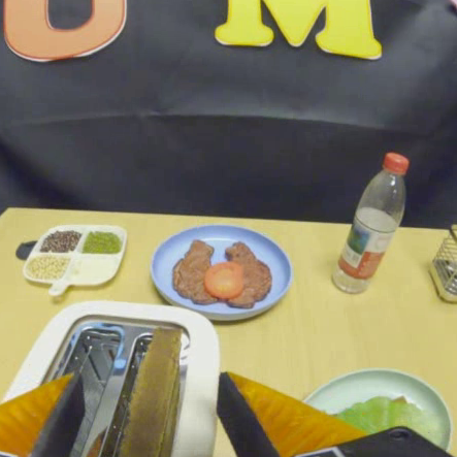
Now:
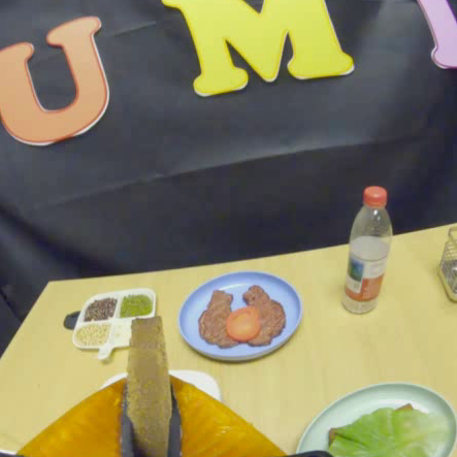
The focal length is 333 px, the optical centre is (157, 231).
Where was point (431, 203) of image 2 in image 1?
[426, 206]
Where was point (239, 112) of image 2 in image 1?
[255, 70]
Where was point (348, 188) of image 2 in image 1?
[344, 171]
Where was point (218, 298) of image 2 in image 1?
[197, 248]
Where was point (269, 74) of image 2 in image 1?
[296, 39]
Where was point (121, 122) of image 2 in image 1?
[128, 53]
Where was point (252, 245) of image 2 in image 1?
[234, 208]
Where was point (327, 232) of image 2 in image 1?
[317, 210]
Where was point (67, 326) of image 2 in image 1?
[19, 255]
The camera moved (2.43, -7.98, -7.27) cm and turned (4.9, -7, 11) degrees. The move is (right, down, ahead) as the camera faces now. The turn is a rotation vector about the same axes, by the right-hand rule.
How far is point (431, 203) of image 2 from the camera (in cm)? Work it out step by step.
In image 1: (426, 206)
Lens distortion: too large to triangulate
Estimated depth ≈ 65.7 cm
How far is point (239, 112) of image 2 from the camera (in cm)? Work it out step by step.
In image 1: (255, 70)
Lens distortion: too large to triangulate
Estimated depth ≈ 66.9 cm
